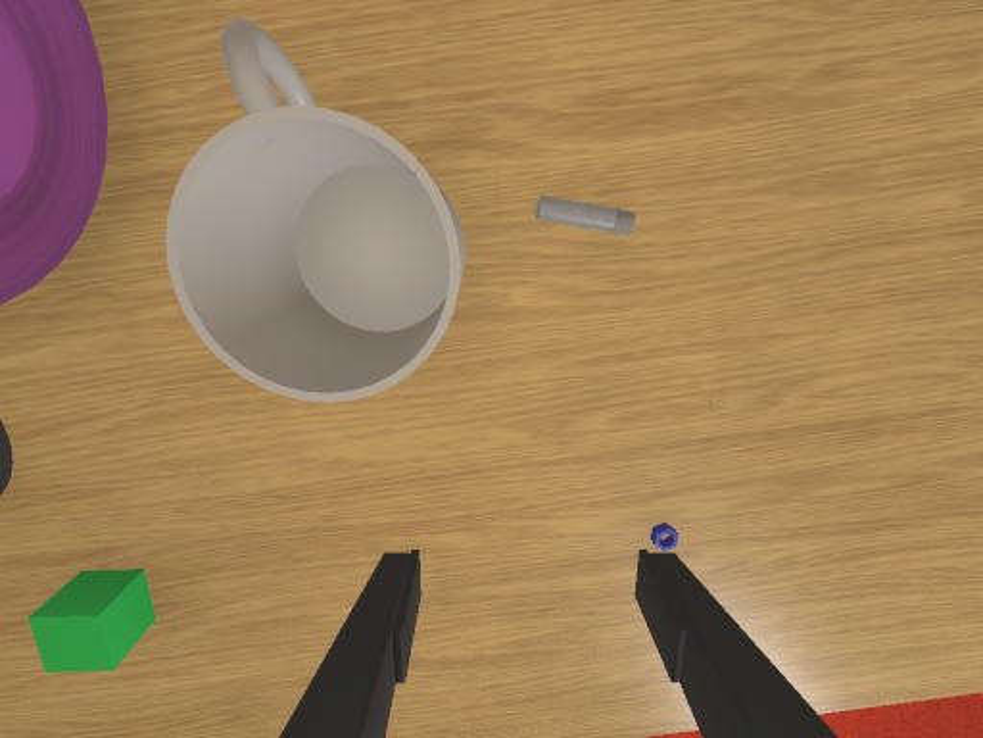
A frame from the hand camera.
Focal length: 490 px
The separation between the fingertips and the cube measures ten inches.
The separation between the fingertips and the mug measures seven inches.
The separation between the fingertips and the nut measures eight inches.
The separation between the fingertips and the battery measures six inches.
The separation between the fingertips and pixel 12,52 measures eleven inches.
The separation between the fingertips and pixel 949,404 measures eleven inches.
